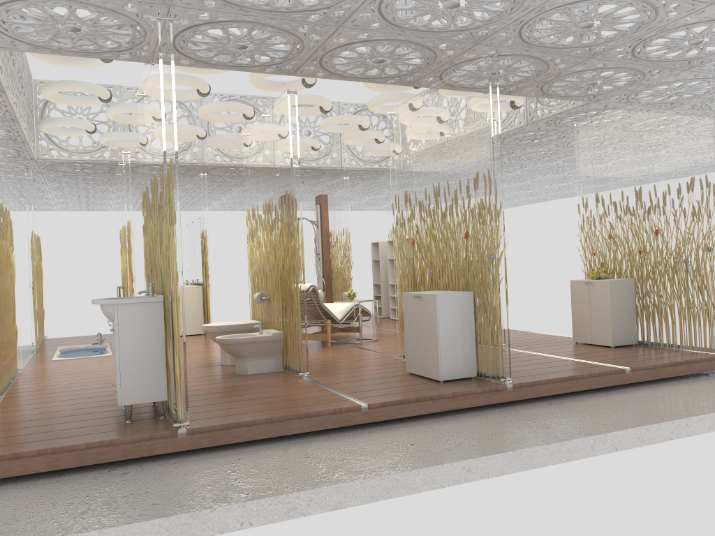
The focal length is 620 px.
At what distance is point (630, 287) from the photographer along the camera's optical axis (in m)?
6.72

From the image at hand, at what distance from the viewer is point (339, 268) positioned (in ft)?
37.1

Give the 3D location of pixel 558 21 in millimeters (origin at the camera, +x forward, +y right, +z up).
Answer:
(4765, 1545, 1894)

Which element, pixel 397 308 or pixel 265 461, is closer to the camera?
pixel 265 461

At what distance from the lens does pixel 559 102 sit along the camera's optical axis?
7804 millimetres

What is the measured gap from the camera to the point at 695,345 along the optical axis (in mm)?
6099

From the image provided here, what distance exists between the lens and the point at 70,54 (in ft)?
16.4

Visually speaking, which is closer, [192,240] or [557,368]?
[557,368]

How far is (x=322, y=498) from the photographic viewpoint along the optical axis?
3200 mm

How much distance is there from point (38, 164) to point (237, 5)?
684 centimetres

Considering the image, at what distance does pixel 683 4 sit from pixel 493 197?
1939mm

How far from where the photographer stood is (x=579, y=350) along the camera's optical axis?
6.58 m

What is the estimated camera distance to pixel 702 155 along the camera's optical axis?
19.6ft

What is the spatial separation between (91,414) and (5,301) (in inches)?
75.6

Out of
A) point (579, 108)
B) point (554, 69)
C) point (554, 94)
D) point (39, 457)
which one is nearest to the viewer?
point (39, 457)

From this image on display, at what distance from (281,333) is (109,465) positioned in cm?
240

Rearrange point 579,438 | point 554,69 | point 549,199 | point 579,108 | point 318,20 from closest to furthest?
1. point 579,438
2. point 318,20
3. point 554,69
4. point 579,108
5. point 549,199

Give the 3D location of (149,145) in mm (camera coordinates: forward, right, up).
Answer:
(4626, -1552, 916)

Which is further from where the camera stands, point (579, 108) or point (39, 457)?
point (579, 108)

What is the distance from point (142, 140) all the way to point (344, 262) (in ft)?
20.4

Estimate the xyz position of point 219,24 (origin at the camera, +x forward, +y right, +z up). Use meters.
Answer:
(4.53, -1.01, 1.79)

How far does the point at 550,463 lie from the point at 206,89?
5.24 m

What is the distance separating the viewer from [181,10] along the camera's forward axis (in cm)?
428
